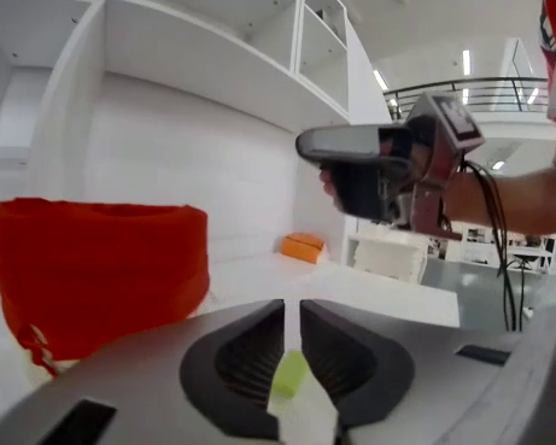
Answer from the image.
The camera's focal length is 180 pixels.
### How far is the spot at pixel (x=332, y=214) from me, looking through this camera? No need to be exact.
About 60 cm.

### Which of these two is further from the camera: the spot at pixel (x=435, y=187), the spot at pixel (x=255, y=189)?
The spot at pixel (x=255, y=189).

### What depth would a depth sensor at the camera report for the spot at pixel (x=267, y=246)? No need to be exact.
About 64 cm.

